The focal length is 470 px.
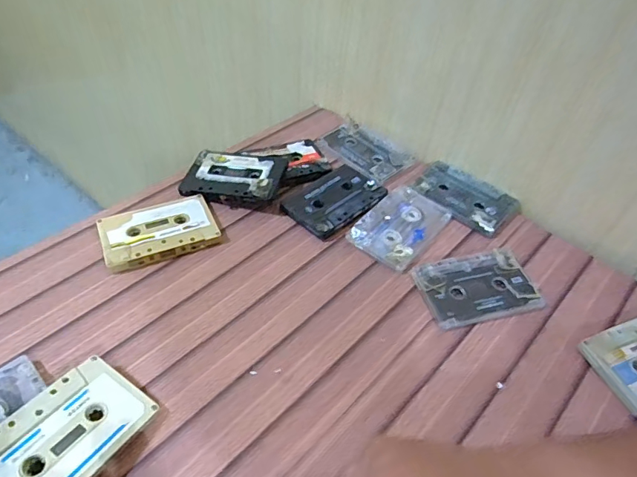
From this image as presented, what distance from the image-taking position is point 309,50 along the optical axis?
1.876 feet

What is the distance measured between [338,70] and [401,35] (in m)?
0.100

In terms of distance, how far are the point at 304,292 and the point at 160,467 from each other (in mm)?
170

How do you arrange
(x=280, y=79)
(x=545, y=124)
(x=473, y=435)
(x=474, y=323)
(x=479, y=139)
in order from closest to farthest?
1. (x=473, y=435)
2. (x=474, y=323)
3. (x=545, y=124)
4. (x=479, y=139)
5. (x=280, y=79)

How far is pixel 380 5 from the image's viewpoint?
480 mm

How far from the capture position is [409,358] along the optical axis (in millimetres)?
362

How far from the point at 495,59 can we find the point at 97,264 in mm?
400

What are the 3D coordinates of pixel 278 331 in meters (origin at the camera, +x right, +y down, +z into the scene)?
(-0.032, 0.075, 0.371)

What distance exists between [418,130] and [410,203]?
0.101 m

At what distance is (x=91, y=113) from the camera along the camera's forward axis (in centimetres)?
123.1

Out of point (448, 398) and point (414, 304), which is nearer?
point (448, 398)

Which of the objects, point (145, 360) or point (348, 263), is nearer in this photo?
point (145, 360)

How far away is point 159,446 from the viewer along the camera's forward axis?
30.7 centimetres

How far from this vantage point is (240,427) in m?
0.319

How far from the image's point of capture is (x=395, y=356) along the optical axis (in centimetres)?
36.3

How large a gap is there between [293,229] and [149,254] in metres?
0.134

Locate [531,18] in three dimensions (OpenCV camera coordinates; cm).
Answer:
(17.7, -18.3, 39.0)

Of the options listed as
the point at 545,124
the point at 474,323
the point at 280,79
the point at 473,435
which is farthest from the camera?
the point at 280,79

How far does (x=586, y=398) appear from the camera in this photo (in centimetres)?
34.7

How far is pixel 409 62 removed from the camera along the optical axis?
49.0cm

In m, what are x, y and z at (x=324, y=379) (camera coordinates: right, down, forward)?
(0.005, 0.106, 0.349)

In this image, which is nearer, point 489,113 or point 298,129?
point 489,113

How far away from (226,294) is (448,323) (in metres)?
0.186
